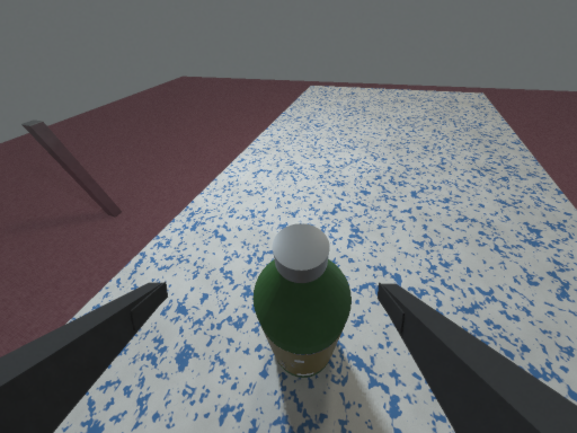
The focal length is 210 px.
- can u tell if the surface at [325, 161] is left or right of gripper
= right
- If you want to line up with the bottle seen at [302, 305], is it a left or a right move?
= right
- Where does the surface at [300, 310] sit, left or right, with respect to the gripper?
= right
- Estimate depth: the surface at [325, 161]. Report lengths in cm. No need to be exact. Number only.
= 50
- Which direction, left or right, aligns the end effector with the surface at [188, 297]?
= left
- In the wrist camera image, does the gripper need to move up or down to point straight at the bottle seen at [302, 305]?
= down
